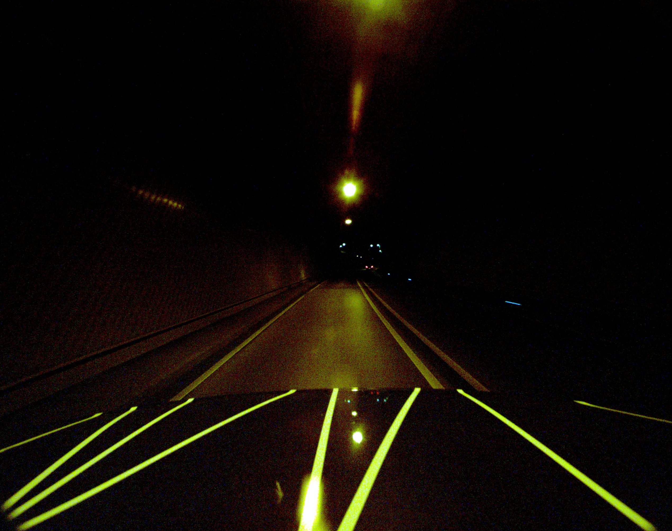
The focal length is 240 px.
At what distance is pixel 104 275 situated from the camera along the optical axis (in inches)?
138

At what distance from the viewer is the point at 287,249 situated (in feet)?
49.3

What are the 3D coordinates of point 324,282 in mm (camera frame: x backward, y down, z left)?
(-22724, 1586, 1153)

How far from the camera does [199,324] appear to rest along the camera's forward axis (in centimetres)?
580

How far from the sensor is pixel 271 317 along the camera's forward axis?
26.3 ft

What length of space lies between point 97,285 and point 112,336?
790 millimetres

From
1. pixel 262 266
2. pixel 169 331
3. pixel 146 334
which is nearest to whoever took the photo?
pixel 146 334

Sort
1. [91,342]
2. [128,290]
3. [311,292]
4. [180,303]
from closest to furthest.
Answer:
[91,342] < [128,290] < [180,303] < [311,292]

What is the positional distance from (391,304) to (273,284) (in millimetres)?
5709

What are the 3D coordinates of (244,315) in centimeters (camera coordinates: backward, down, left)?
(-798, 165, 304)

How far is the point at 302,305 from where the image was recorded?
33.3 feet

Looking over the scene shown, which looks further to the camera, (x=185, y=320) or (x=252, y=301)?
(x=252, y=301)

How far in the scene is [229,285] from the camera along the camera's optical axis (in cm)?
730

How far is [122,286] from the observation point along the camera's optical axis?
150 inches

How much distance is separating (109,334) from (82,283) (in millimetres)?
821

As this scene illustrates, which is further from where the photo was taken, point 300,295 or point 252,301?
point 300,295

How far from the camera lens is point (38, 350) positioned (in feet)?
8.80

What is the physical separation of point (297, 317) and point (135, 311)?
4540mm

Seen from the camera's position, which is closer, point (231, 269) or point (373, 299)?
point (231, 269)

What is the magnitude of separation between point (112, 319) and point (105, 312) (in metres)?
0.16

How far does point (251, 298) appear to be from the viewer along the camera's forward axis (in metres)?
8.87

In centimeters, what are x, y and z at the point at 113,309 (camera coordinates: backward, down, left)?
(-362, 67, 334)

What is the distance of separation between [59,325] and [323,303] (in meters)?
8.12
